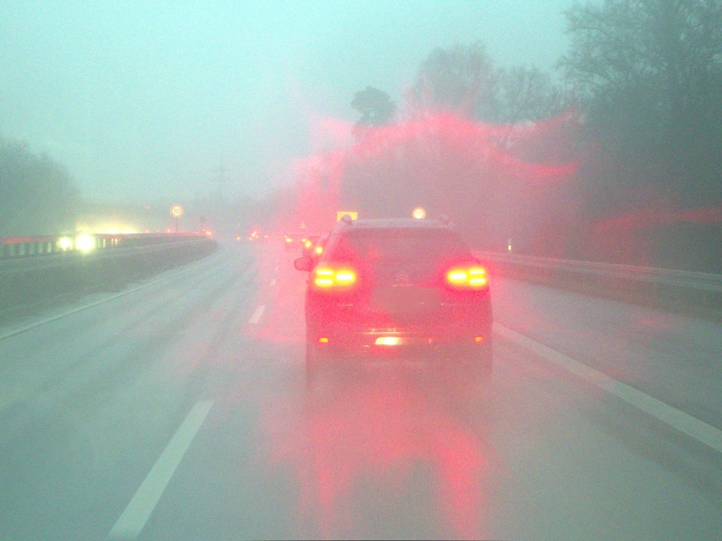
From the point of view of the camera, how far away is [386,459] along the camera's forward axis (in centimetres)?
1347

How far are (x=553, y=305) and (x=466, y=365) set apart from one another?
3.07 ft

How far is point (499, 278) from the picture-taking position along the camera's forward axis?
1372 centimetres

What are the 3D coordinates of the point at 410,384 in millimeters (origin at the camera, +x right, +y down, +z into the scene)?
(438, 993, 13545)

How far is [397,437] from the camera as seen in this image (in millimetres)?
13631

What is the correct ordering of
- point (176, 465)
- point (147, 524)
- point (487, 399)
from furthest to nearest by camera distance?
1. point (487, 399)
2. point (176, 465)
3. point (147, 524)

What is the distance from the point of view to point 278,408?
1366 cm

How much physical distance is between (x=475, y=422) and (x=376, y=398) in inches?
35.4

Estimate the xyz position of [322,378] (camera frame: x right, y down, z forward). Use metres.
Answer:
(-0.34, 0.95, 13.64)

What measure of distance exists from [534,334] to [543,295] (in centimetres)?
36

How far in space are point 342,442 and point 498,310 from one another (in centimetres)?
180

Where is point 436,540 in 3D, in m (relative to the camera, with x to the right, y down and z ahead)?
(0.37, 1.33, 7.69)

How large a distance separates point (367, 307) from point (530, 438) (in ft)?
6.04

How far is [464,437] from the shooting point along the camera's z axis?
13.6m

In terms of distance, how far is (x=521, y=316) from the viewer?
44.6 ft

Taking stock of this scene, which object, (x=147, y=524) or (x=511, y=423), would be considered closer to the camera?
(x=147, y=524)

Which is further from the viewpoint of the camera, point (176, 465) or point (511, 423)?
point (511, 423)

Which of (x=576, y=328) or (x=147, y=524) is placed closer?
(x=147, y=524)

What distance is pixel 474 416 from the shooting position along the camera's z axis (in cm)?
1359

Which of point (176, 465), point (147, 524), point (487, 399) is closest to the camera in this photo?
point (147, 524)

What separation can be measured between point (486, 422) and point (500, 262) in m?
1.40

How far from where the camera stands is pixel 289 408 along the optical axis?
13660 mm

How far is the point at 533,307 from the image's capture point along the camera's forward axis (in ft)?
44.9
